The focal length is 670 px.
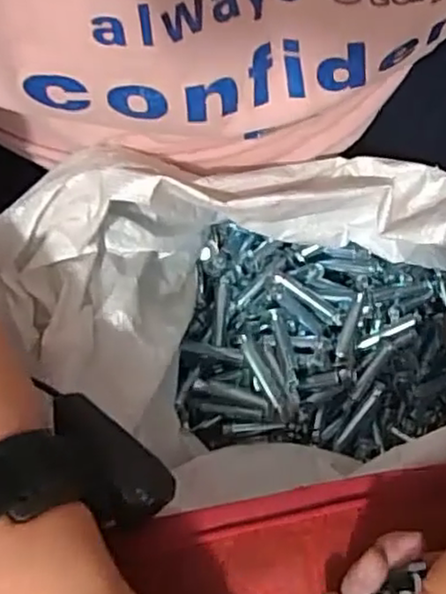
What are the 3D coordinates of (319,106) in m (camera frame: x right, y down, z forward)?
(0.046, -0.089, 0.305)

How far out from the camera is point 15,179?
50.1 centimetres

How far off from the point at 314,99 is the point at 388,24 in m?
0.050

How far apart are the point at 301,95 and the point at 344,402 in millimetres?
270

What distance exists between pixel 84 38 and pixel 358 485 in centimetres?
23.5

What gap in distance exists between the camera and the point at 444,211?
1.229 ft

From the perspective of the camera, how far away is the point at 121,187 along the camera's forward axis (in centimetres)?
37.1

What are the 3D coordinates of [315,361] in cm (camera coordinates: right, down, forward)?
(7.0, 4.6, 48.6)

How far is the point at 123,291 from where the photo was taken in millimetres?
431

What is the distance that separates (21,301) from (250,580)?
0.686 feet

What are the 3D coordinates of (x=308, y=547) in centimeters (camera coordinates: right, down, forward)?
(4.2, 11.7, 31.6)

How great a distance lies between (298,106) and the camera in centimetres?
30.5

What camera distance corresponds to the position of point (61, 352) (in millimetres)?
400

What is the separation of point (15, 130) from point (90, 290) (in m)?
0.103

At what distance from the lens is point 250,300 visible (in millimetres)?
528

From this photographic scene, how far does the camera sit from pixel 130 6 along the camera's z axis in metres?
0.241

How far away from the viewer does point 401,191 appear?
407 millimetres
